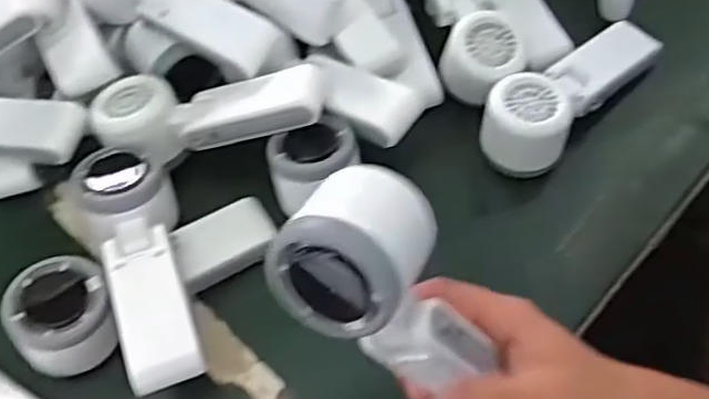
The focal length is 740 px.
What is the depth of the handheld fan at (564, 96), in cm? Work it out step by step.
Edge pixels: (628, 21), (490, 165)
Actual size ≈ 14.8 cm
Size in the image = √((628 - 490)² + (165 - 21)²) = 199 px
Depth = focal length × actual size / size in the image = 740 × 14.8 / 199 = 55.0 cm
